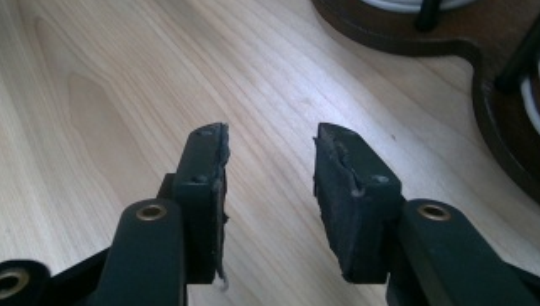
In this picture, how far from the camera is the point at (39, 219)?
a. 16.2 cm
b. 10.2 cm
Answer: a
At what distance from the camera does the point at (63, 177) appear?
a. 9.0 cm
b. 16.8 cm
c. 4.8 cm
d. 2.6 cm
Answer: b
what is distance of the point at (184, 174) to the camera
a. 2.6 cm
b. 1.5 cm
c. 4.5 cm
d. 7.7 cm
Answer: d
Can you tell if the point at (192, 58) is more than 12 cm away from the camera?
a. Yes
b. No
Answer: a
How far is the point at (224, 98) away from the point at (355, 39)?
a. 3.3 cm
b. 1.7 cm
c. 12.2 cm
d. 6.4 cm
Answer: d
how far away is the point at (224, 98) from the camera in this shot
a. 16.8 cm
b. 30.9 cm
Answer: a
